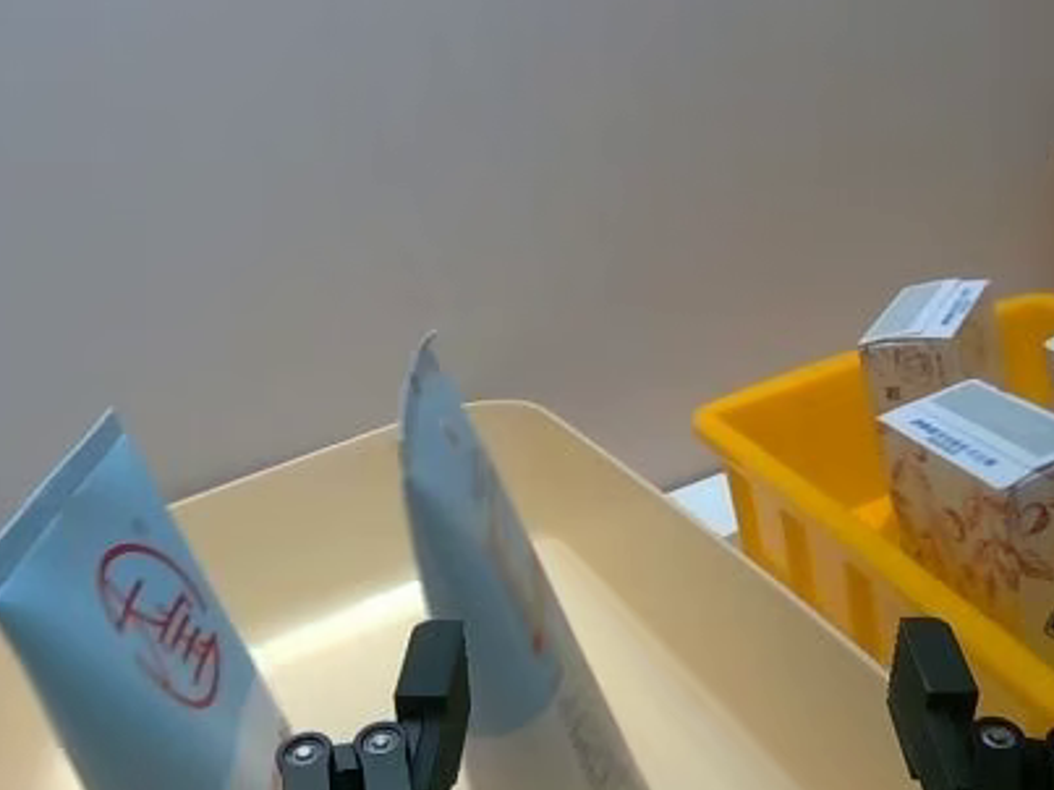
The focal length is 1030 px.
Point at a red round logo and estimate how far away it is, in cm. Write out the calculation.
Location: (158, 610)
Endpoints: (114, 548), (216, 697)
Size in the image = sqrt((216 - 114)**2 + (697 - 548)**2) = 181 px
Actual size ~ 3.8 cm
Depth = focal length * actual size / size in the image = 1030 * 3.8 / 181 = 21.6 cm
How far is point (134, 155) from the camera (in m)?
0.399
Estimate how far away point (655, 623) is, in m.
0.389
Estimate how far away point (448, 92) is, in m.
0.433
